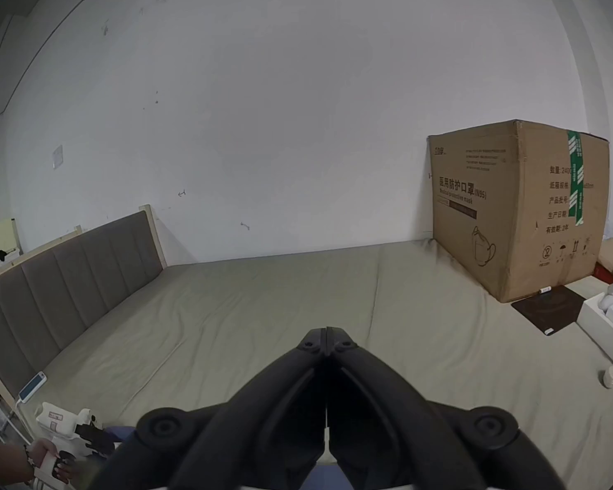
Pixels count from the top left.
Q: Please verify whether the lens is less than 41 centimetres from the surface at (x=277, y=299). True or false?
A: false
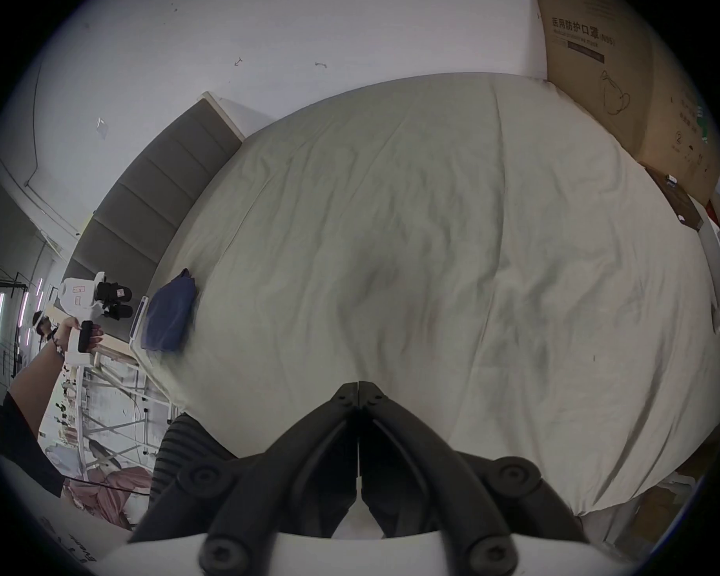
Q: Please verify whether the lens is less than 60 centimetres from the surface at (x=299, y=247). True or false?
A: true
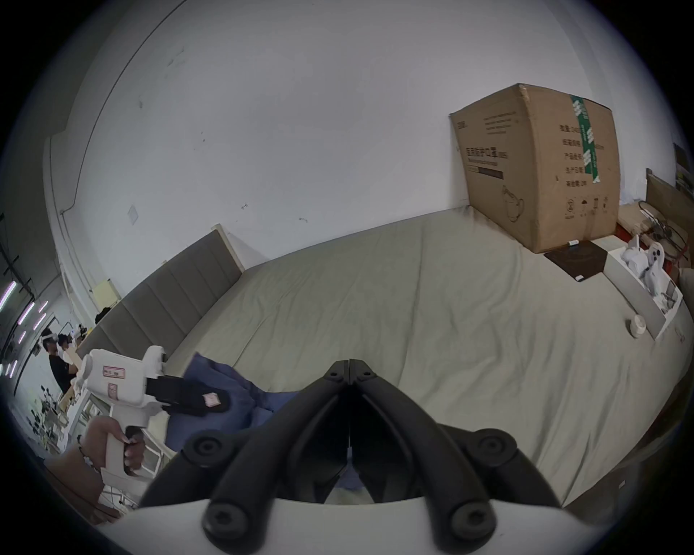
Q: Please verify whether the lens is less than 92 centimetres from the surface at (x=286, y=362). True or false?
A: true
